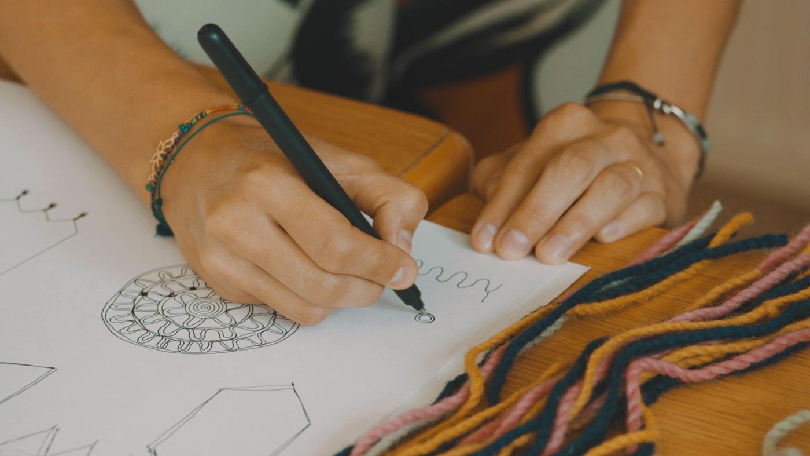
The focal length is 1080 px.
1. Order the surface at (62, 258) and the black cord bracelet at pixel (651, 109) by distance to the camera: which is closest?
A) the surface at (62, 258)
B) the black cord bracelet at pixel (651, 109)
A
2. Need depth of the beaded bracelet at pixel (172, 153) from the camera.
A) 426mm
B) 849mm
C) 302mm
D) 601mm
A
3. Could you estimate how far the black pen at pixel (287, 135) is from the camera?
A) 79mm
B) 362mm
C) 169mm
B
4. What distance separates the surface at (133, 251) from the camera?
A) 431mm
B) 890mm
A
5. The surface at (755, 281) — depth?
A) 388mm
B) 1144mm
C) 667mm
A
6. Let me know the depth of the surface at (603, 369).
A) 1112mm
B) 617mm
C) 342mm
C
